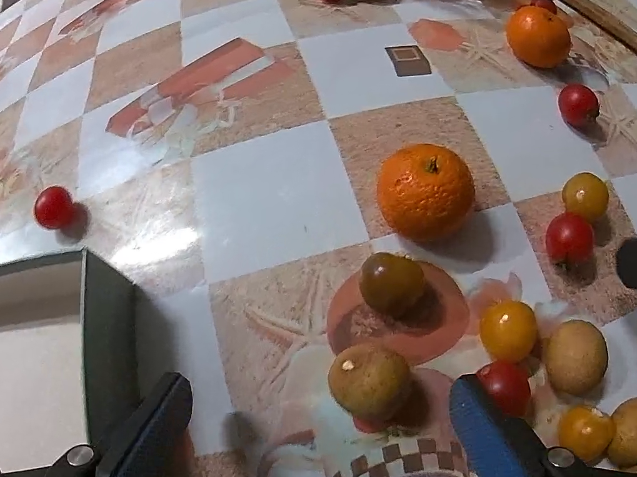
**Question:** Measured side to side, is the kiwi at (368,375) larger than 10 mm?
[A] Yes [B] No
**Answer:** [A] Yes

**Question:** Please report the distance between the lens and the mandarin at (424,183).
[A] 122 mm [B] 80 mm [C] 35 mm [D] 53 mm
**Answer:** [A] 122 mm

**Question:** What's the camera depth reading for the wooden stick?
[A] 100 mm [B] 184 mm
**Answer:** [B] 184 mm

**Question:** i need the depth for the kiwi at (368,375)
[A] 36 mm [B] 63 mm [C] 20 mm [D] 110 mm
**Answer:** [D] 110 mm

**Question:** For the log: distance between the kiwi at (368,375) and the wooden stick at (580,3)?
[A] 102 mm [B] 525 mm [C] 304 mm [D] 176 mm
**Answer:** [C] 304 mm

